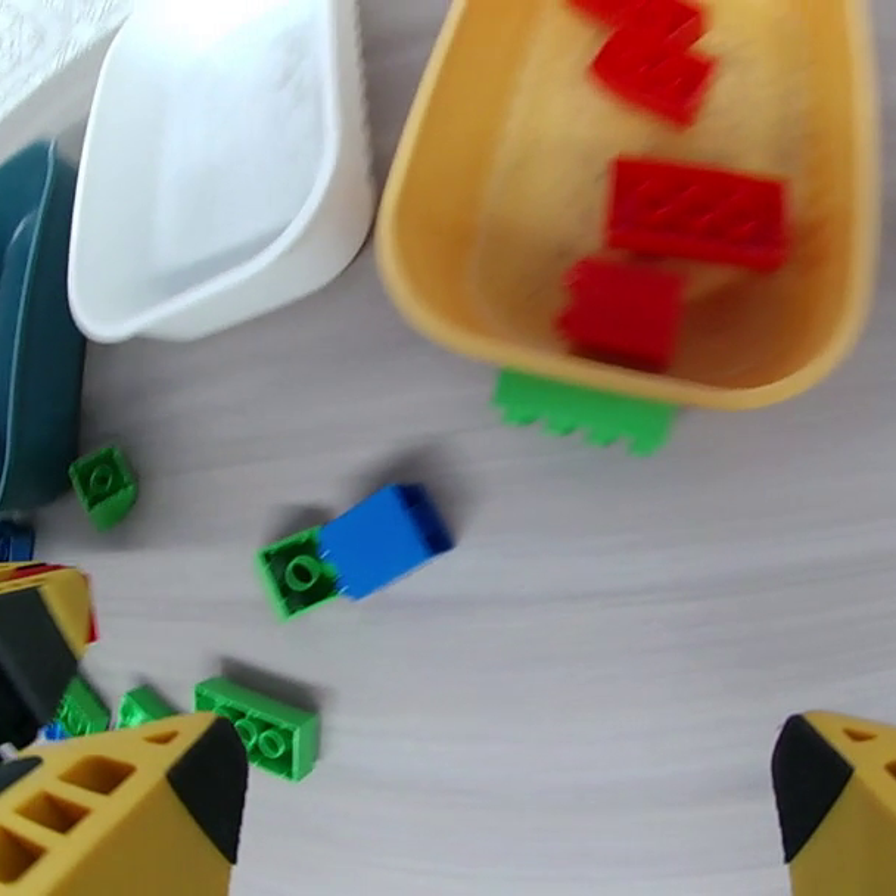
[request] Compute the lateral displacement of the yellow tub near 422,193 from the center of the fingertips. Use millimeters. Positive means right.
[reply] -38
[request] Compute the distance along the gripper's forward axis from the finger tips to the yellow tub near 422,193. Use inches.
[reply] 6.7
